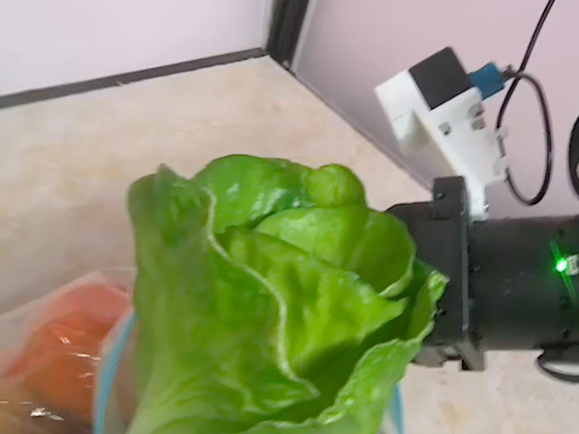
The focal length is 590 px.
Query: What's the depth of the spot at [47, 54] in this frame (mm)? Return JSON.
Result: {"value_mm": 607}
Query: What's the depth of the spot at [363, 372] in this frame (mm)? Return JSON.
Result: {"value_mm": 173}
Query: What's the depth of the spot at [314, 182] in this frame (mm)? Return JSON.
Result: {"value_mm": 227}
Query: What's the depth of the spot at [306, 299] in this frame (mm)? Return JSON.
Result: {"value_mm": 177}
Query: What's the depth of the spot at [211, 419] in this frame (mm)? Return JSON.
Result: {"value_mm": 181}
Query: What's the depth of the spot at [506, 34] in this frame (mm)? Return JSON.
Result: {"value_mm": 595}
